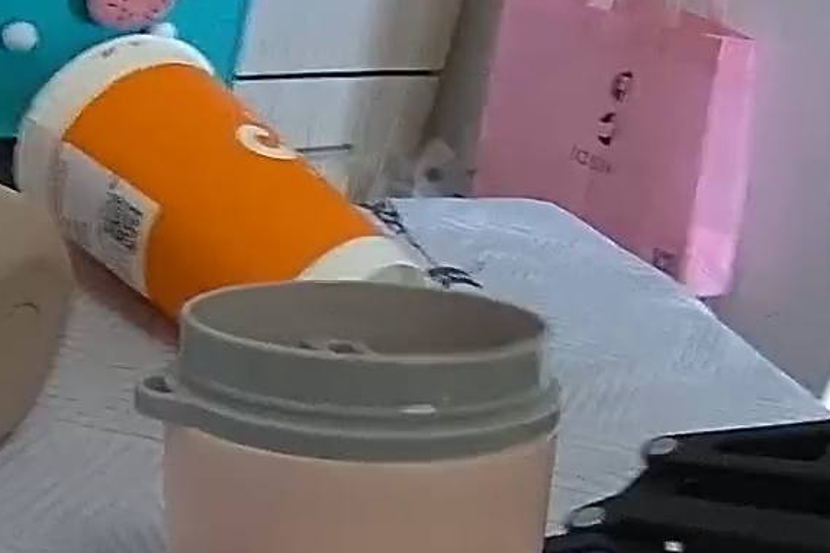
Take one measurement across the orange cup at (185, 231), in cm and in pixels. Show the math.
True size ≈ 6.8 cm
Endpoints: (134, 286), (278, 135)
Size in pixels = √((278 - 134)² + (286 - 135)²) = 209 px
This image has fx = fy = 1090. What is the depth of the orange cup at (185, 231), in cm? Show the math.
Depth = focal length · true size / size in pixels = 1090 · 6.8 / 209 = 35.5 cm
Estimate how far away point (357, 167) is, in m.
1.35
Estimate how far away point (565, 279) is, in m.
0.48
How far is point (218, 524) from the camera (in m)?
0.14
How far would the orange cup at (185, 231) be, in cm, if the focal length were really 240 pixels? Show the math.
Depth = focal length · true size / size in pixels = 240 · 6.8 / 209 = 7.8 cm
